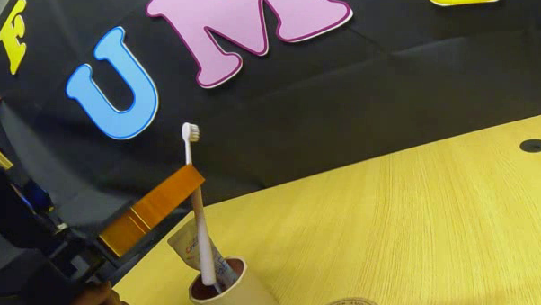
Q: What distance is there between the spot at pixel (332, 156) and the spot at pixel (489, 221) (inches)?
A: 16.7 inches
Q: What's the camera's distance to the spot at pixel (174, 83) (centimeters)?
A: 66.4 centimeters
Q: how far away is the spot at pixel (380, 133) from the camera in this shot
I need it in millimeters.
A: 584 millimeters
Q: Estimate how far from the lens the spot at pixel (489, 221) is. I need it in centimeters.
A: 25.1 centimeters
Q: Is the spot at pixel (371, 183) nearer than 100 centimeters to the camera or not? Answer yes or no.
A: yes
